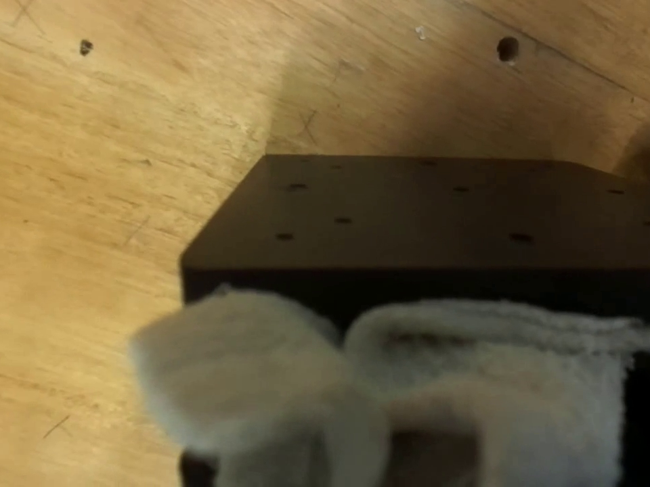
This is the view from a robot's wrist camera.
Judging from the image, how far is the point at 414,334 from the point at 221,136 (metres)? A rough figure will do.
0.16

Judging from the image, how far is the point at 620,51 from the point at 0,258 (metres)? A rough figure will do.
0.28

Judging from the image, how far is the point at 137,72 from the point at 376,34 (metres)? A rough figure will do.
0.10

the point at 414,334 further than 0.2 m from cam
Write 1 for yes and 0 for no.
0

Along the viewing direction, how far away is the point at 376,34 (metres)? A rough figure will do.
0.20

